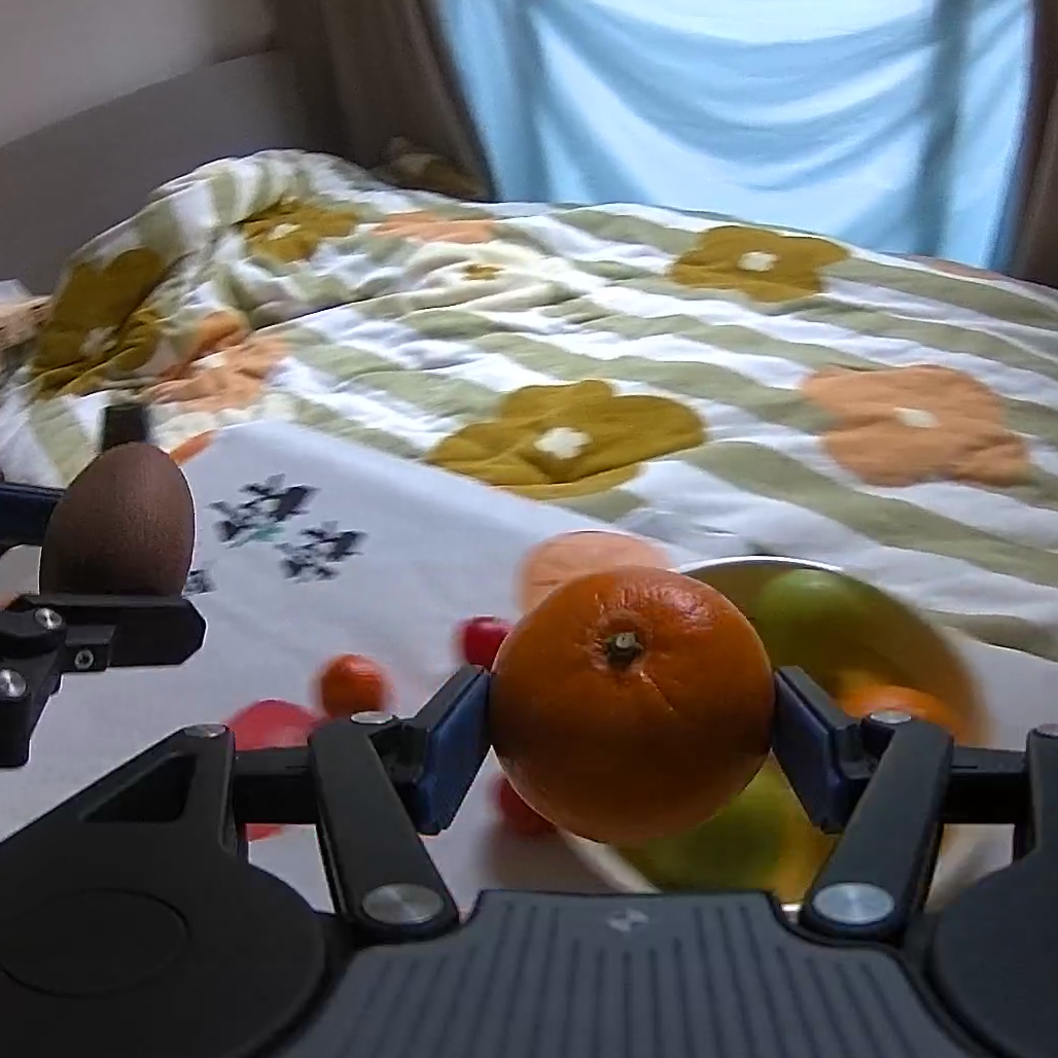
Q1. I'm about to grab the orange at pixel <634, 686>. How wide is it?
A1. Approx. 47 mm

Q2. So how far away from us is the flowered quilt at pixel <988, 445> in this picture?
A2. Approx. 826 mm

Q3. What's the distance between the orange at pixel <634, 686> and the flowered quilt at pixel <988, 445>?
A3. Approx. 831 mm

